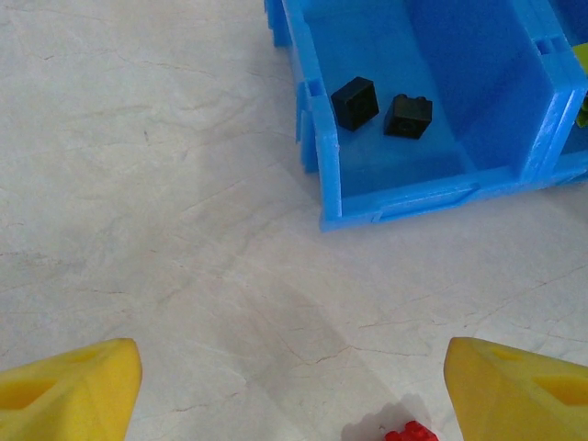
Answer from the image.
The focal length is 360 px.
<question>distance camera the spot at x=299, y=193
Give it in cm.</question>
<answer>31.1</answer>
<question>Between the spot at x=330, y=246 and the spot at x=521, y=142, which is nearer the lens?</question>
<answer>spot at x=521, y=142</answer>
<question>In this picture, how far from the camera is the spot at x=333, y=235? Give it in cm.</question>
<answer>30.0</answer>
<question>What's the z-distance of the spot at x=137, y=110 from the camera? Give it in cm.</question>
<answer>33.4</answer>
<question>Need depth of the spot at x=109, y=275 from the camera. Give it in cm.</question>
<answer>29.2</answer>
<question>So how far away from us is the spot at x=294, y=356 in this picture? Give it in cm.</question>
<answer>27.4</answer>
